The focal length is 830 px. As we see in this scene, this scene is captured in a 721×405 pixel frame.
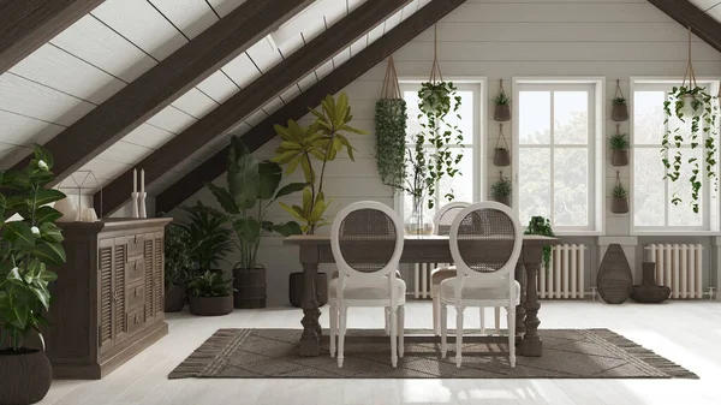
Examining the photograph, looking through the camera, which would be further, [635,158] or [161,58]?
[635,158]

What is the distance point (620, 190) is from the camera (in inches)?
329

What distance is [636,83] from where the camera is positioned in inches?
338

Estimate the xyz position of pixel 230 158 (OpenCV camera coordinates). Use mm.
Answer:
(-1185, -404, 7574)

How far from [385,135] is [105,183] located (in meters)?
3.07

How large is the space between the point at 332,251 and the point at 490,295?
1.00m

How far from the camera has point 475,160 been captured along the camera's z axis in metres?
8.59

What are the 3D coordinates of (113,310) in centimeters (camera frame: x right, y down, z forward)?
(-147, 65, 498)

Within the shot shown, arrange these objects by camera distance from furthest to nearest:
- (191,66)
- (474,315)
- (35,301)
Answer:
1. (474,315)
2. (191,66)
3. (35,301)

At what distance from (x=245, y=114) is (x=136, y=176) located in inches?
37.3

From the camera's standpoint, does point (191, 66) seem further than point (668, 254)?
No

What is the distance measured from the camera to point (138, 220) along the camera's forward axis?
216 inches

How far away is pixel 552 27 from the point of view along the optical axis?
8.47 metres

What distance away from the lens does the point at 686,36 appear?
847 cm

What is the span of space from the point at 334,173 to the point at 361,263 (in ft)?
11.5

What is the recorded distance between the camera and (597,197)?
8.51 metres

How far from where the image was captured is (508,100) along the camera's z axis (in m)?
8.44

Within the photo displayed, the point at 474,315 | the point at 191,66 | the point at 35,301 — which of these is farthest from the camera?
the point at 474,315

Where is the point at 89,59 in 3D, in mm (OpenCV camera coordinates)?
(-1278, -674, 3930)

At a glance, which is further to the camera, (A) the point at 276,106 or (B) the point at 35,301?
(A) the point at 276,106

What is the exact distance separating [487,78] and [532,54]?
0.52 m

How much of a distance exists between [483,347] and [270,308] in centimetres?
280

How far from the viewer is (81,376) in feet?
15.3
